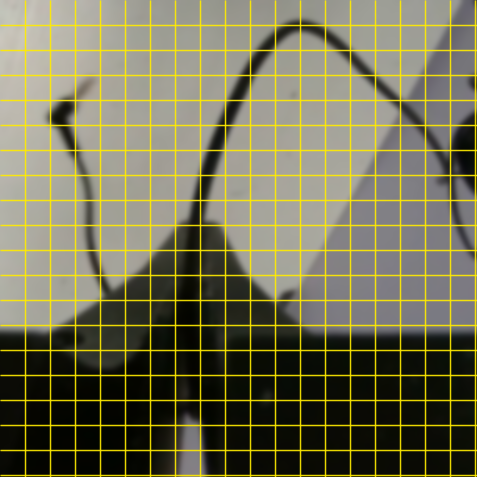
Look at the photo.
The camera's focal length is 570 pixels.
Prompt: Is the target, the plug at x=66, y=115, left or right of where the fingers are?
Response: left

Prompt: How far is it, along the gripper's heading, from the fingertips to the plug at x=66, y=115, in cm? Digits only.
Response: 19.3

